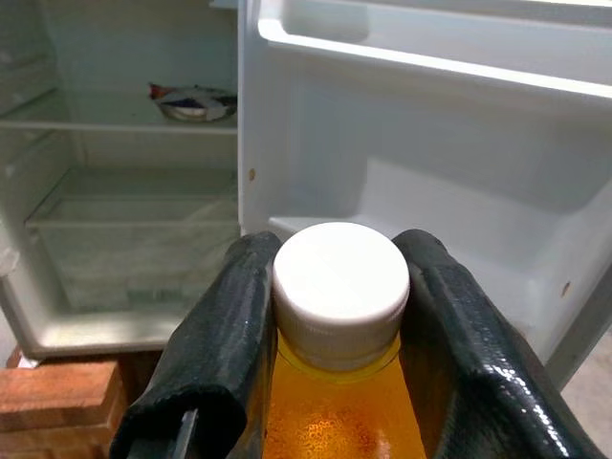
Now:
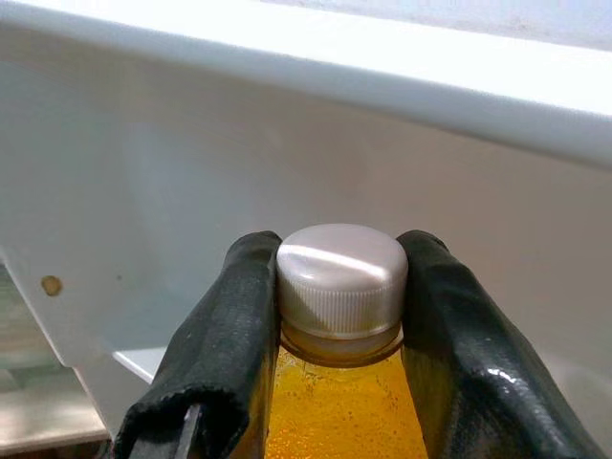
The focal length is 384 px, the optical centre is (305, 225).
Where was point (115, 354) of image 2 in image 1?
[270, 221]
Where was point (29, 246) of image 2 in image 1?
[249, 150]
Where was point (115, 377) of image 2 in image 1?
hidden
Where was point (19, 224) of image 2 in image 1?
[249, 138]
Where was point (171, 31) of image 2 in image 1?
[368, 54]
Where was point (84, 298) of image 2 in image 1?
[260, 186]
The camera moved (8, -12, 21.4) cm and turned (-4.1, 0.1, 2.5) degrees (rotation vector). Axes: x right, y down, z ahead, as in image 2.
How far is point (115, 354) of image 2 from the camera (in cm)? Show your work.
In image 1: (270, 221)
Lens distortion: small
Corrected for the turn = (270, 221) rotated by (4.1, -0.1, -2.5) degrees = (268, 195)
Disparity in y = 195 − 354 = -159 px
Pixels from centre = 195 − 225 = -30 px
Depth = (focal length × move down − pixels from centre × move ahead) ÷ disparity = (384 × (-12) − (-30) × 21.4) ÷ (-159) = (-4608 − (-642)) ÷ (-159) = -3966 ÷ (-159) = 24.9 cm
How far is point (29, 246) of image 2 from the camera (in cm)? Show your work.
In image 1: (249, 150)
Lens distortion: small
Corrected for the turn = (249, 150) rotated by (4.1, -0.1, -2.5) degrees = (244, 124)
Disparity in x = 244 − 29 = 215 px
Pixels from centre = 244 − 305 = -61 px
Depth = (focal length × move right − pixels from centre × move ahead) ÷ disparity = (384 × 8 − (-61) × 21.4) ÷ 215 = (3072 − (-1305.4)) ÷ 215 = 4377.4 ÷ 215 = 20.4 cm
